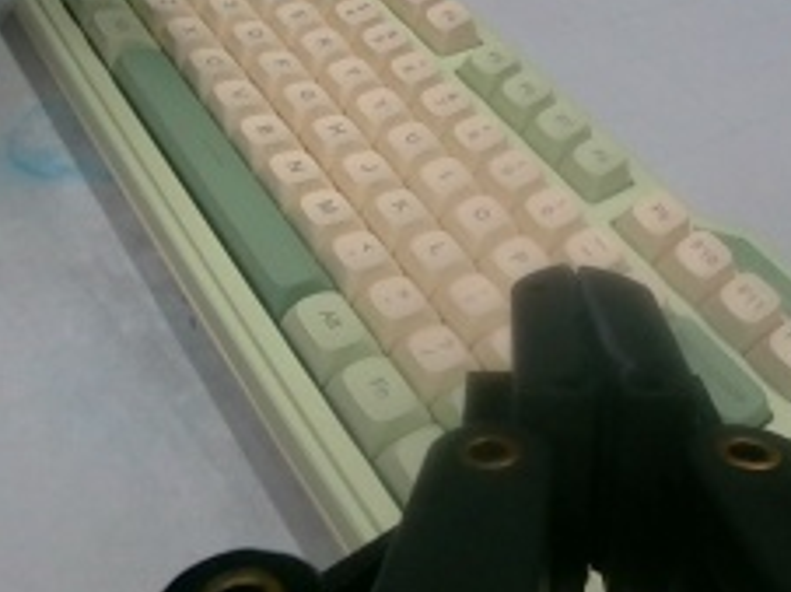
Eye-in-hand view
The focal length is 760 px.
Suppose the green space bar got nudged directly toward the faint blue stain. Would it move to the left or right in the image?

left

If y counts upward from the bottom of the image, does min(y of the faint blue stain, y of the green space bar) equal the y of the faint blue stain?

no

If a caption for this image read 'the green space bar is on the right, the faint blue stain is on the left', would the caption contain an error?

no

